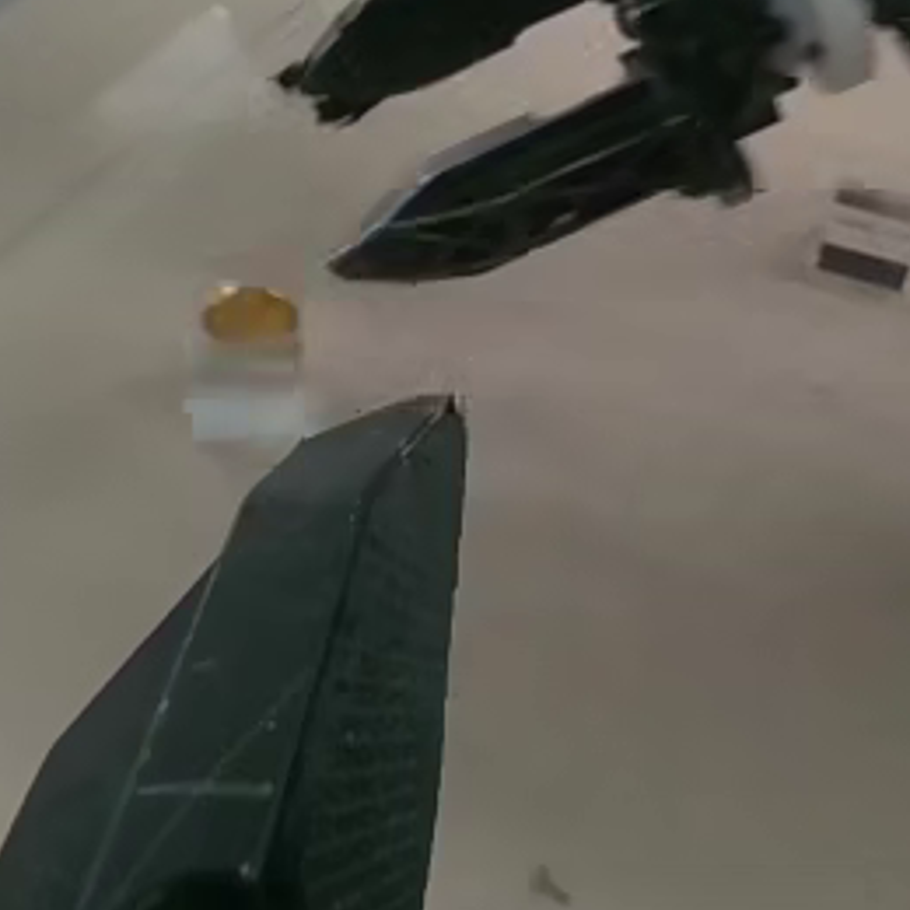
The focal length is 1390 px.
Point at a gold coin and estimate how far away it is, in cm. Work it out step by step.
Pixel: (246, 313)
Endpoints: (204, 313), (295, 313)
Size in the image = 295 - 204 = 91 px
Real size ~ 2.2 cm
Depth = focal length * real size / size in the image = 1390 * 2.2 / 91 = 33.6 cm
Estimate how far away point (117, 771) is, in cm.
6.2
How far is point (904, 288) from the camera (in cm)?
40.3
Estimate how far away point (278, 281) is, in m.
0.368
